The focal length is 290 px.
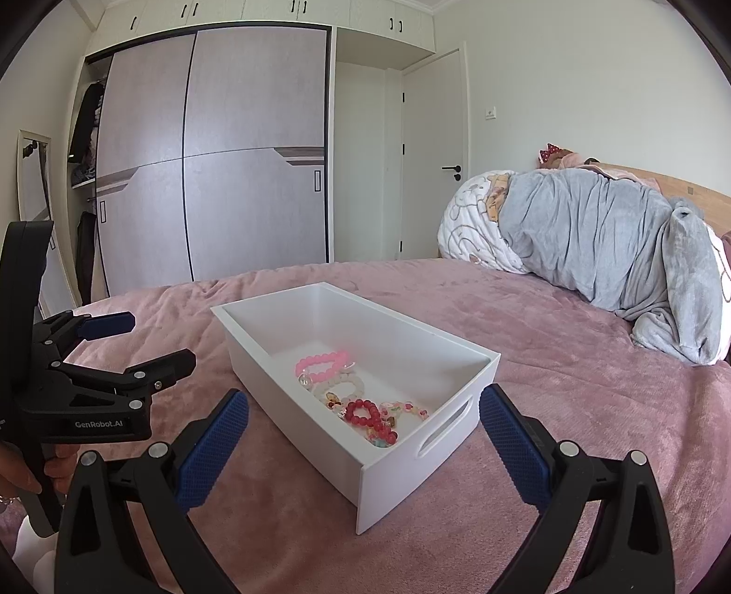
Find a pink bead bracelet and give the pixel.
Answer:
(321, 362)

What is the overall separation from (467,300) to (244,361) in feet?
1.707

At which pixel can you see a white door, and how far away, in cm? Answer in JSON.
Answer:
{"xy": [434, 159], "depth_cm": 210.3}

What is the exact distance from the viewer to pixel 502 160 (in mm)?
1508

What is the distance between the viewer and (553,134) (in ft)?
3.678

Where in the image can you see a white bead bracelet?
[339,384]

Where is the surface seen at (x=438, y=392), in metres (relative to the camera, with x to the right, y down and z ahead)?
(0.083, 0.108, 0.304)

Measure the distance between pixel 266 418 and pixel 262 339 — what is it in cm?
13.5

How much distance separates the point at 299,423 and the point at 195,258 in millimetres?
1710

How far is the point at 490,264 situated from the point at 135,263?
76.43 inches

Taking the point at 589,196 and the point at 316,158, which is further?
the point at 316,158

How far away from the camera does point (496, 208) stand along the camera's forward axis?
84.8 centimetres

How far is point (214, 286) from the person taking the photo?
60.2 centimetres

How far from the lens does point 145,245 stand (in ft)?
4.514

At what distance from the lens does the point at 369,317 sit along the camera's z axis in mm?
366

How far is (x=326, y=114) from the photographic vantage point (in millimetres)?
1601

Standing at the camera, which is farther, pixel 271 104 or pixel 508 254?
pixel 271 104

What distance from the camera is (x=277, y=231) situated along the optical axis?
68.09 inches

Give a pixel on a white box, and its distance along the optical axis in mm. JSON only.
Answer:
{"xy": [402, 466], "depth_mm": 167}

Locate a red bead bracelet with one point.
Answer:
(367, 416)

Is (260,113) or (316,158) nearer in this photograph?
(260,113)

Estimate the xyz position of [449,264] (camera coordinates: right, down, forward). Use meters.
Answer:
(0.267, -0.106, 0.884)
